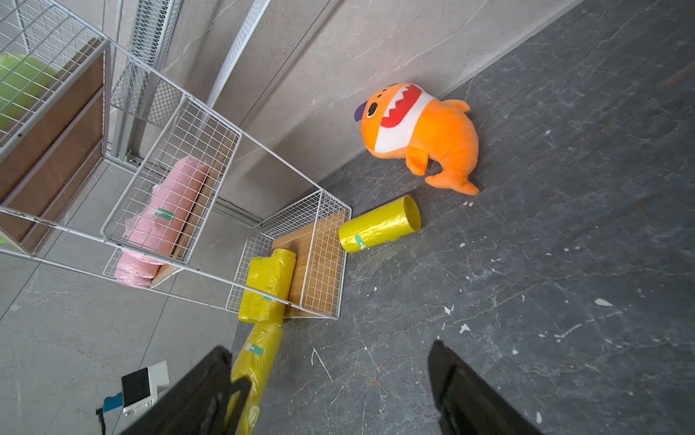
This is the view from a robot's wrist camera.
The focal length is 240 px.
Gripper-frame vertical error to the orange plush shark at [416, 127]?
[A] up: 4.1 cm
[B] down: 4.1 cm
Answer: A
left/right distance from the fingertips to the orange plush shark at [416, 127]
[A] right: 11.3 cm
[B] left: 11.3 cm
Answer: A
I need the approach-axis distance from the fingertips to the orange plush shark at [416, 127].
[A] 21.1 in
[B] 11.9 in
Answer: B
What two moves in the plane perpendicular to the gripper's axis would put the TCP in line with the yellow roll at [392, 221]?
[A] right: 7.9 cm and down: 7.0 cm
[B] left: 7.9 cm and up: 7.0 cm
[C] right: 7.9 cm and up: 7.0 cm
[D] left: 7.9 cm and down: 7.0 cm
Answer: A
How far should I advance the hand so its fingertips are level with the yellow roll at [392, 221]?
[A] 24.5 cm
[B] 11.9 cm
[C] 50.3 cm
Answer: A
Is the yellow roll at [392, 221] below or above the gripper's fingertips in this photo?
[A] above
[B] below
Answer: A
